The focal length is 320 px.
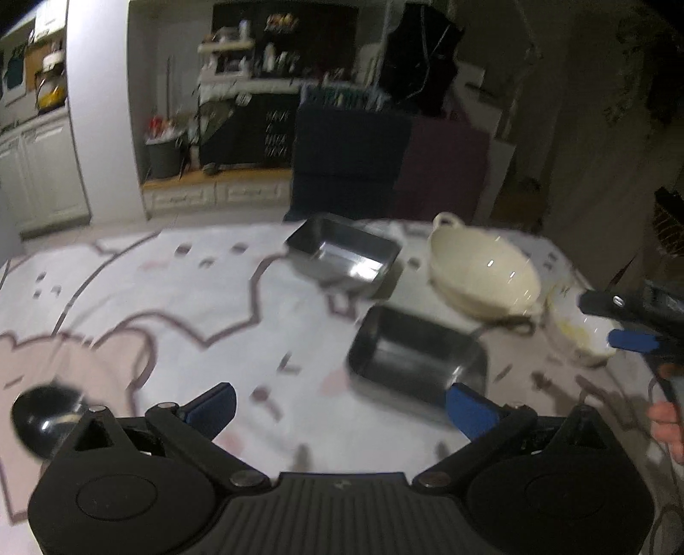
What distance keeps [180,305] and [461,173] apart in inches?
79.46

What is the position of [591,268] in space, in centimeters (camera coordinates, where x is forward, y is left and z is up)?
(206.7, -210.5, 36.7)

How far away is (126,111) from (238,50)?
0.751 m

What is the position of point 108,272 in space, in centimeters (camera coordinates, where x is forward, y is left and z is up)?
(38.7, 35.0, 6.0)

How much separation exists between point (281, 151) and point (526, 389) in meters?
1.956

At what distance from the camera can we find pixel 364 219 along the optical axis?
1.219m

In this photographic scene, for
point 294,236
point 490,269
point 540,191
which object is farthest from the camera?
point 540,191

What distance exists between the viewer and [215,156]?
1.752m

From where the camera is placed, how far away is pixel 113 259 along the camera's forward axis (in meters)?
0.406

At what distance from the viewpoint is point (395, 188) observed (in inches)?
70.38

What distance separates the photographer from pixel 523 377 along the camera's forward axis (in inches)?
13.81

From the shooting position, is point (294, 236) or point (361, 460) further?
point (294, 236)

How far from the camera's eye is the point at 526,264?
1.416ft

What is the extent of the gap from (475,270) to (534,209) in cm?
266.0

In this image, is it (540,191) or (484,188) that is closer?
(484,188)

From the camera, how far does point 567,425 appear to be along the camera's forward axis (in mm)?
71

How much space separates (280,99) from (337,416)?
1894mm

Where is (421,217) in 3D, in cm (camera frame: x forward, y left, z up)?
(201.1, -53.0, 63.1)

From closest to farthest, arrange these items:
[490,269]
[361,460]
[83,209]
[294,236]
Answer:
1. [361,460]
2. [294,236]
3. [490,269]
4. [83,209]

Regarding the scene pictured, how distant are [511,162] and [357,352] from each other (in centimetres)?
300.4

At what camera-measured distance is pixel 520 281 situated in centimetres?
42.9

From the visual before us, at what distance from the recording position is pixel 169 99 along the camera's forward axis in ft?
5.291

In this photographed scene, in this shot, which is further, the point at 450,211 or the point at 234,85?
the point at 450,211
